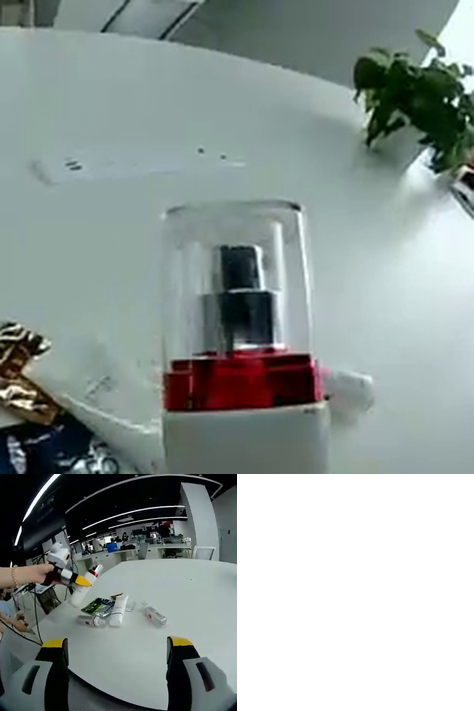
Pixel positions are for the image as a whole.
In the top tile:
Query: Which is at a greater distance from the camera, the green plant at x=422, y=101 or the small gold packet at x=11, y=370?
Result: The green plant.
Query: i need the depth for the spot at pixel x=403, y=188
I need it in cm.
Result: 94.5 cm.
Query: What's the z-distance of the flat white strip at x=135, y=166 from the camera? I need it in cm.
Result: 50.4 cm.
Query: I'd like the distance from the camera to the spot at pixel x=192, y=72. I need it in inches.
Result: 37.0 in.
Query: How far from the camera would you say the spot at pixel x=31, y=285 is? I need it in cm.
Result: 30.6 cm.
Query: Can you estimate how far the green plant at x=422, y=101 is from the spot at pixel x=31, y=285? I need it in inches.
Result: 36.0 in.
